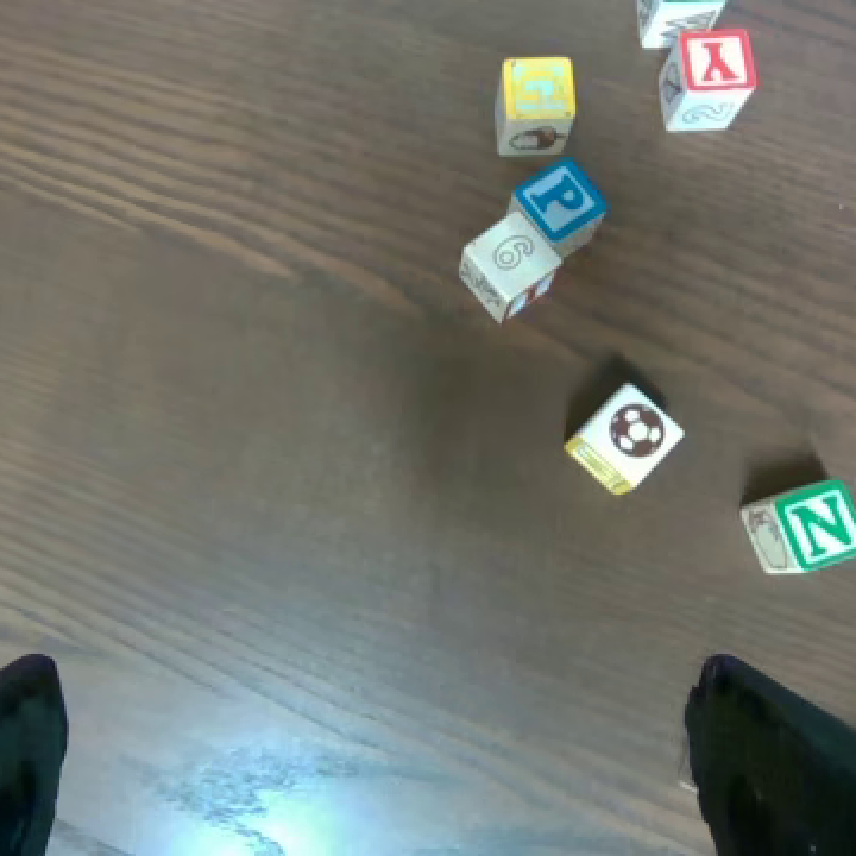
<question>In the camera's view, should the gripper head right or left to get from the green-lettered cube seen at (804, 526) to the shell-sided cube seen at (536, 93)?</question>
<answer>left</answer>
<question>Suppose the picture is reflected across a vertical line. Would the shell-sided cube seen at (536, 93) then sit to the right or left of the green-lettered cube seen at (804, 526)?</question>
<answer>right</answer>
